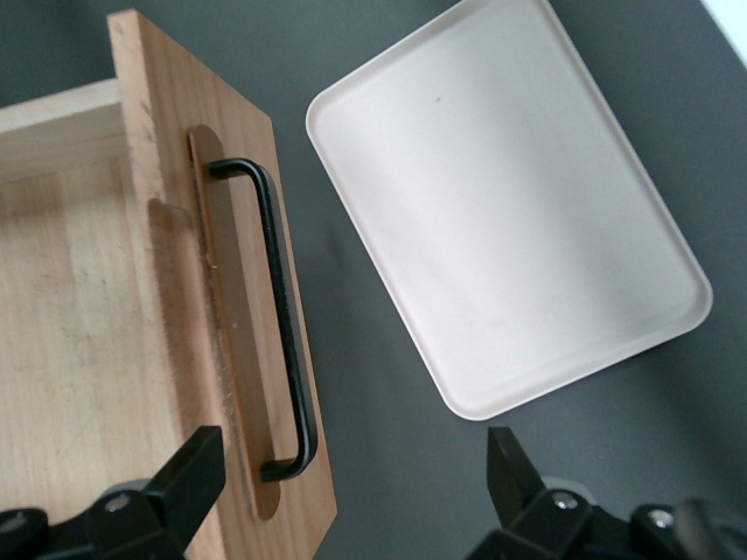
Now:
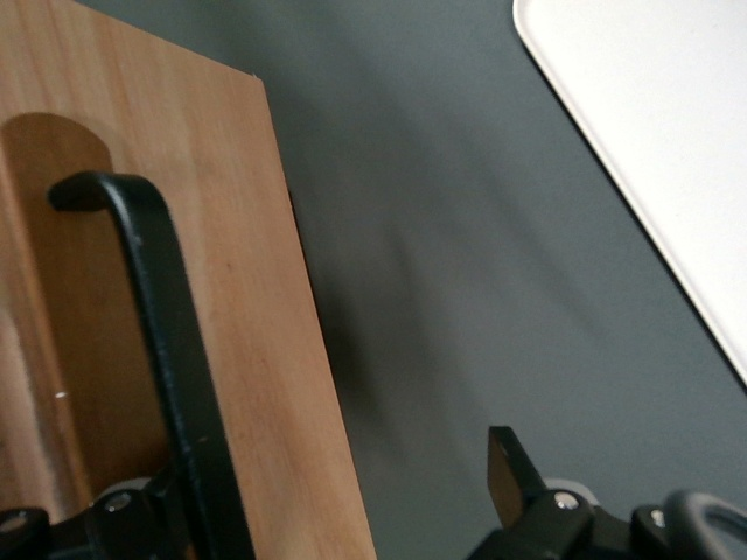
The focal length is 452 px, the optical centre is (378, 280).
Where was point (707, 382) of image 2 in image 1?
[402, 360]
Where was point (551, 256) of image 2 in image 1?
[320, 278]
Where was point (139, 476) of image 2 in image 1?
moved
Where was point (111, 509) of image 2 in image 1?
on the gripper
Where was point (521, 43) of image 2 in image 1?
[308, 143]
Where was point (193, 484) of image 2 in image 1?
on the gripper
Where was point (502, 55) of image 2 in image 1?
[297, 148]
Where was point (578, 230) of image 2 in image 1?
[336, 263]
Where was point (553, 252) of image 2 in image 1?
[321, 276]
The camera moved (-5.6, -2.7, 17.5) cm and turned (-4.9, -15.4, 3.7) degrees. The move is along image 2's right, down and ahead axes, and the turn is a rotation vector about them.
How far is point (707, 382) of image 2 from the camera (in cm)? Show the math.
Match in image 1: (402, 360)
Lens distortion: small
Corrected for the turn = (402, 360) rotated by (4.9, 15.4, -3.7) degrees = (532, 318)
Disparity in x = 532 − 707 = -175 px
Pixels from centre = 532 − 378 = 154 px
Depth = (focal length × move right − pixels from centre × move ahead) / disparity = (452 × (-5.6) − 154 × 17.5) / (-175) = (-2531.2 − 2695) / (-175) = -5226.2 / (-175) = 29.9 cm
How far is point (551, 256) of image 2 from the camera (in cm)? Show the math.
Match in image 1: (320, 278)
Lens distortion: small
Corrected for the turn = (320, 278) rotated by (4.9, 15.4, -3.7) degrees = (441, 239)
Disparity in x = 441 − 551 = -110 px
Pixels from centre = 441 − 378 = 63 px
Depth = (focal length × move right − pixels from centre × move ahead) / disparity = (452 × (-5.6) − 63 × 17.5) / (-110) = (-2531.2 − 1102.5) / (-110) = -3633.7 / (-110) = 33.0 cm
